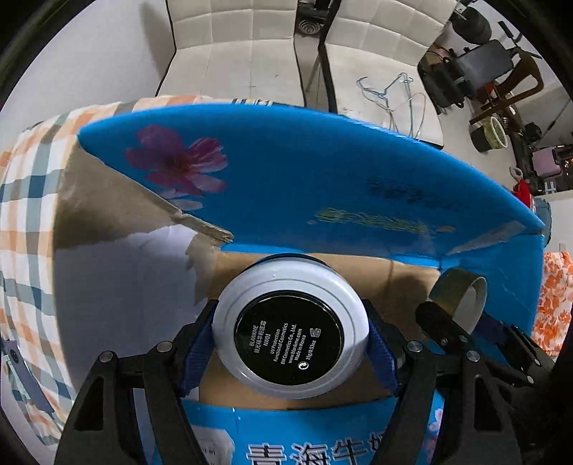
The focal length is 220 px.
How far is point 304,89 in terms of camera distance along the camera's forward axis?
21.26 inches

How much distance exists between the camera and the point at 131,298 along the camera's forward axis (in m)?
0.10

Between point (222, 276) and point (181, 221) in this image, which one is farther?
point (222, 276)

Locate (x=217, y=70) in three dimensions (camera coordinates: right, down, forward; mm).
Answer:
(-206, -503, 471)

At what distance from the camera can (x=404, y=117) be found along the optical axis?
524mm

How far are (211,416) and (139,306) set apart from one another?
0.414 ft

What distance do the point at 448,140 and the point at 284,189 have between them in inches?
61.96

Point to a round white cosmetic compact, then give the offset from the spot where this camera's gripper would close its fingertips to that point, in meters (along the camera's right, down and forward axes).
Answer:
[291,331], offset (0.002, 0.000, -0.048)

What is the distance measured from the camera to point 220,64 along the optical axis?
18.55 inches

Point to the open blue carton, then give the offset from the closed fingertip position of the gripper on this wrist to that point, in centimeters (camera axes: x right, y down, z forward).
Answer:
(322, 172), offset (1.4, -6.3, -4.5)

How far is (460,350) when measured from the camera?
66 millimetres

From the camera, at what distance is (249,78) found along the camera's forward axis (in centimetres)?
47.7

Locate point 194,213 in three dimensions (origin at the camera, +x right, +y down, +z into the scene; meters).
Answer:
(-0.055, -0.017, 0.119)

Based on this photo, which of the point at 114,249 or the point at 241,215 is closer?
the point at 114,249

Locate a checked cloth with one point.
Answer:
(25, 215)

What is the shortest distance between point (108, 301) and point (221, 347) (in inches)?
2.61

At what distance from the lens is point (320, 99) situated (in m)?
0.54

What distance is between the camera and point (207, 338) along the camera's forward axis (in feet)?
0.27

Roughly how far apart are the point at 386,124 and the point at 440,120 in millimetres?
1048
